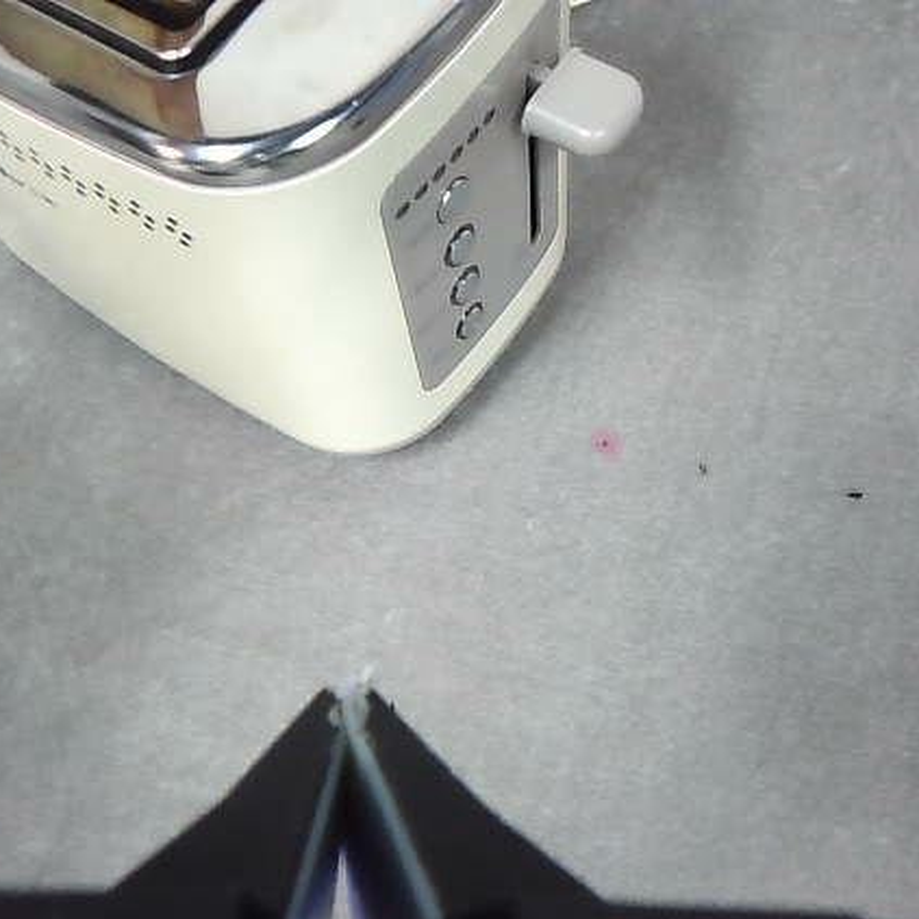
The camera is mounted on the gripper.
In this image, the depth of the toaster is roughly 10 inches.
The span of the grey lever button at pixel (x=587, y=103) from edge to edge is 1 inch.
